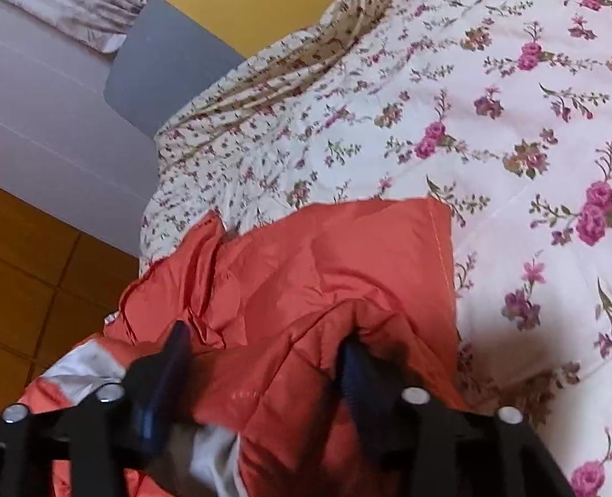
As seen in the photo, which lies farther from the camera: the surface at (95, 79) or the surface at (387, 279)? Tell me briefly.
The surface at (95, 79) is more distant.
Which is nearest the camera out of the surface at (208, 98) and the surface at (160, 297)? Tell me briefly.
Closer: the surface at (160, 297)
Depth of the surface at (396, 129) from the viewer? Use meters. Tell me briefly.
I'd estimate 0.25 m.
